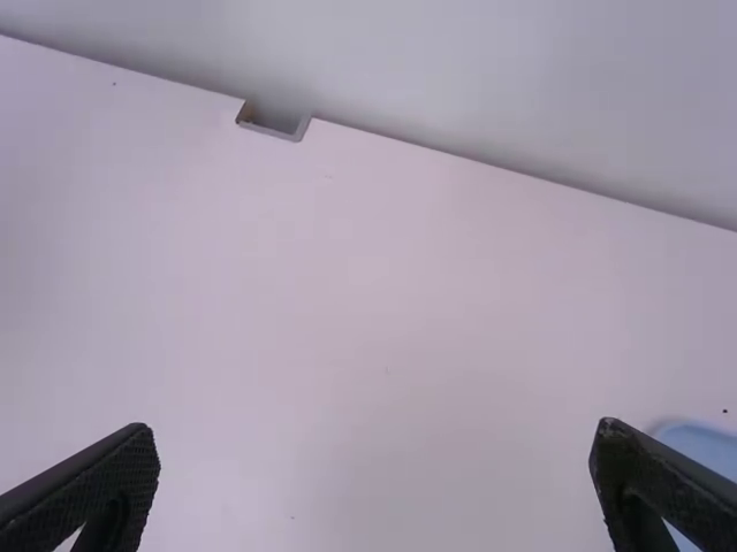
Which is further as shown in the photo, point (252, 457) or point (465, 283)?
point (465, 283)

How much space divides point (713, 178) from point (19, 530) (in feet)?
1.56

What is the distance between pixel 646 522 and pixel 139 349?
12.93 inches

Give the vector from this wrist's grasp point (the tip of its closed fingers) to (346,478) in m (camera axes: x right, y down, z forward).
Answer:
(-0.017, 0.097, 0.205)

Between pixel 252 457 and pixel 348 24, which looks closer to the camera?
pixel 252 457

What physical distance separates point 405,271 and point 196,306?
0.16 metres

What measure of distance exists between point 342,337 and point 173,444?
0.14 m

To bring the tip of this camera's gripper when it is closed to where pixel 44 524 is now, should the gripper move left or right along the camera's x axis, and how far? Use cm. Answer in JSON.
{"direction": "left", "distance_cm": 4.7}

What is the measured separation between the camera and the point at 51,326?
1.084ft

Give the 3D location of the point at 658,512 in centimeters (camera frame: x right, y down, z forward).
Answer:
(4.7, 3.8, 7.3)

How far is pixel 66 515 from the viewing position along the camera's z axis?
6.8 centimetres

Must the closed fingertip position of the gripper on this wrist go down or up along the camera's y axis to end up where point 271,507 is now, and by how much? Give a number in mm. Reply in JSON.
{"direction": "down", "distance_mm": 112}

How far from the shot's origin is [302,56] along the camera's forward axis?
0.39 metres

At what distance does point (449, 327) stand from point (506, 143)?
18.4 cm

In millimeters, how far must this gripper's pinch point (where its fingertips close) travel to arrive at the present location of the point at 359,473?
228

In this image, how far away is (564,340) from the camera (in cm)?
34.5

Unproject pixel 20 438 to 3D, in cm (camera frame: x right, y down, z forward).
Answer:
(-23.5, 10.6, 30.0)

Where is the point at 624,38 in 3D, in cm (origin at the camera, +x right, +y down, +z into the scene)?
(17.0, -16.3, 29.9)

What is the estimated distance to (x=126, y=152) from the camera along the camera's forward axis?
393 millimetres

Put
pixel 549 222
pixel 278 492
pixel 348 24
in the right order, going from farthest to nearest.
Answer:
pixel 549 222 > pixel 348 24 > pixel 278 492

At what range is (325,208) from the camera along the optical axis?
1.250 feet

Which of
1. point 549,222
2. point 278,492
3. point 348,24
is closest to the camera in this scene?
point 278,492

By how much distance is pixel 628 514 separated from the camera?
8.2 centimetres

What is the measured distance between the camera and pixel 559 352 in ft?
1.12

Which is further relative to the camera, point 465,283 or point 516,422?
point 465,283

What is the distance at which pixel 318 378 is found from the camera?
325 mm

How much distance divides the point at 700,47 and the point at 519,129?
0.436 ft
